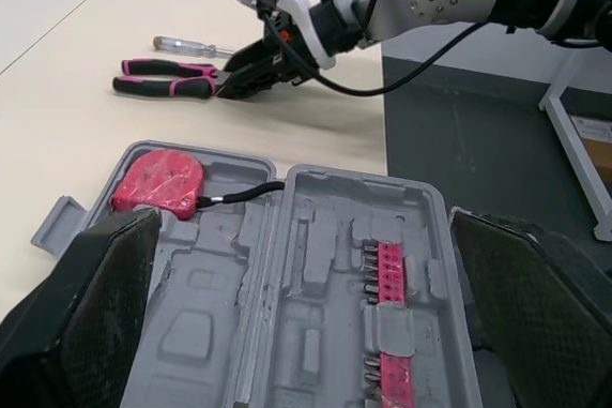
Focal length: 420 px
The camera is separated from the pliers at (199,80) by 16 inches.
